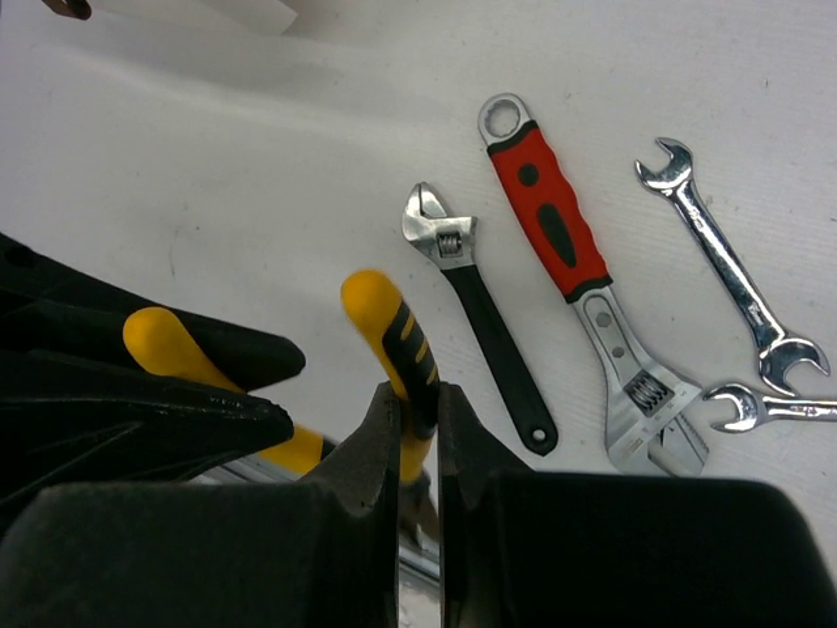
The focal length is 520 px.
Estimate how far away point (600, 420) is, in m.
0.312
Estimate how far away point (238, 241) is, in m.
0.400
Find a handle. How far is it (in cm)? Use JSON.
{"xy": [530, 415], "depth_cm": 32.2}
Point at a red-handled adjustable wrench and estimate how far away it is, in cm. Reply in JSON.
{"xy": [649, 438], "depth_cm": 29.0}
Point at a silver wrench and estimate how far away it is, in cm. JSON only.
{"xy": [780, 347], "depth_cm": 27.4}
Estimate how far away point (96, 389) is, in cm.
12.4
